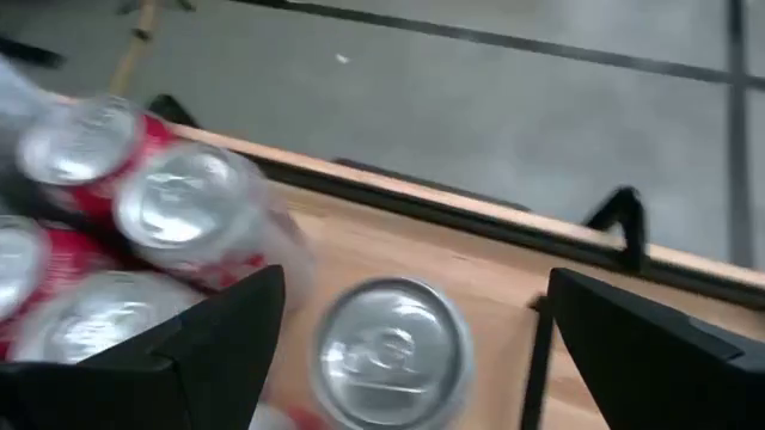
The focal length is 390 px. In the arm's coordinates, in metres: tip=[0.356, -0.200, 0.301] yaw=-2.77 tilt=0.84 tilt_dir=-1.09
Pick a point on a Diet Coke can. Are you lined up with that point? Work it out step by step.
Diet Coke can: pixel (49, 255)
Where the gripper would land if lowered vertically: (431, 313)
Offset right in the image ≈ -0.161 m
Offset up in the image ≈ 0.026 m
Image right, in the arm's axes = (cos(yaw), sin(yaw)) = (cos(-2.77), sin(-2.77)) = (-0.932, -0.363)
Image up, in the arm's axes = (-sin(yaw), cos(yaw)) = (0.363, -0.932)
Move = offset right × image right + offset up × image up = -0.161 × (-0.932, -0.363) + 0.026 × (0.363, -0.932) = (0.159, 0.034) m
Target = tip + move = (0.356, -0.200) + (0.159, 0.034) = (0.515, -0.166) m
Length of the move = √(0.159² + 0.034²) = 0.163 m
Lined up (within 0.02 m)? 0.163 ≥ 0.02, so no
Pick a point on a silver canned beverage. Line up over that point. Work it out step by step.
Silver canned beverage: pixel (391, 358)
Where the gripper would land if lowered vertically: (431, 313)
Offset right in the image ≈ -0.015 m
Offset up in the image ≈ -0.016 m
Image right, in the arm's axes = (cos(yaw), sin(yaw)) = (cos(-2.77), sin(-2.77)) = (-0.932, -0.363)
Image up, in the arm's axes = (-sin(yaw), cos(yaw)) = (0.363, -0.932)
Move = offset right × image right + offset up × image up = -0.015 × (-0.932, -0.363) + (-0.016) × (0.363, -0.932) = (0.008, 0.020) m
Target = tip + move = (0.356, -0.200) + (0.008, 0.020) = (0.364, -0.180) m
Length of the move = √(0.008² + 0.020²) = 0.022 m
Lined up to begin with (within 0.02 m)? 0.022 ≥ 0.02, so no
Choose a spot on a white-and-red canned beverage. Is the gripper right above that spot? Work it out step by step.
White-and-red canned beverage: pixel (206, 222)
Where the gripper would land if lowered vertically: (431, 313)
Offset right in the image ≈ -0.092 m
Offset up in the image ≈ 0.038 m
Image right, in the arm's axes = (cos(yaw), sin(yaw)) = (cos(-2.77), sin(-2.77)) = (-0.932, -0.363)
Image up, in the arm's axes = (-sin(yaw), cos(yaw)) = (0.363, -0.932)
Move = offset right × image right + offset up × image up = -0.092 × (-0.932, -0.363) + 0.038 × (0.363, -0.932) = (0.100, -0.002) m
Target = tip + move = (0.356, -0.200) + (0.100, -0.002) = (0.456, -0.202) m
Length of the move = √(0.100² + (-0.002)²) = 0.100 m
Lined up (within 0.02 m)? 0.100 ≥ 0.02, so no
